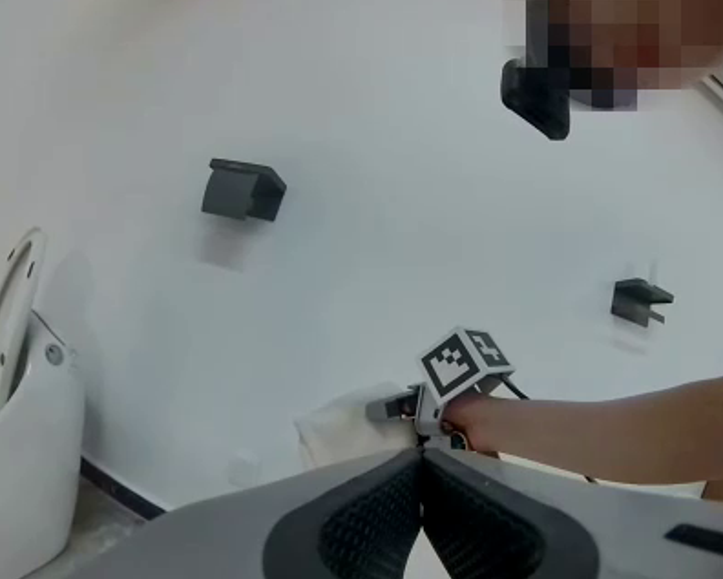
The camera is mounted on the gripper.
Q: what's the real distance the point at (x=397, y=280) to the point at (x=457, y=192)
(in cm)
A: They're about 30.5 centimetres apart.
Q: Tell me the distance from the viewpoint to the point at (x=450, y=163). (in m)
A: Somewhere near 0.735 metres.
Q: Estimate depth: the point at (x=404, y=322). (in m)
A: Looks like 0.691 metres.
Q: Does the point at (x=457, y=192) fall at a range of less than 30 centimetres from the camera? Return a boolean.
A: false
